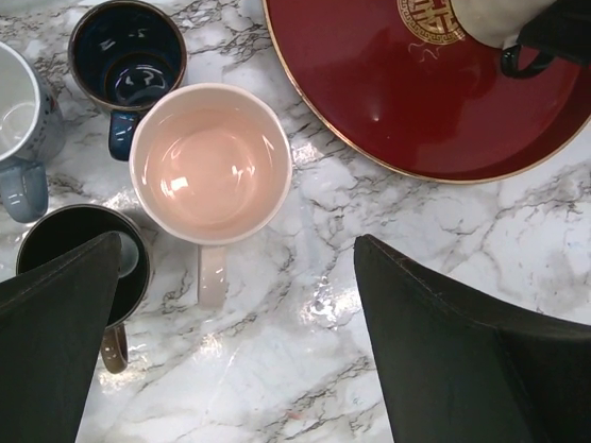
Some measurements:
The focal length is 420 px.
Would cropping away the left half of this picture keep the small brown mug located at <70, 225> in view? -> no
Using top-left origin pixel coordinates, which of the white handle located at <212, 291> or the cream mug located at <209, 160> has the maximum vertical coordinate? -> the white handle
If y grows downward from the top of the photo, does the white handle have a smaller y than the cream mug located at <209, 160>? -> no
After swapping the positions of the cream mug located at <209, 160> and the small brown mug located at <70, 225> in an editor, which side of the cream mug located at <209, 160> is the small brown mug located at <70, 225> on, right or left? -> right
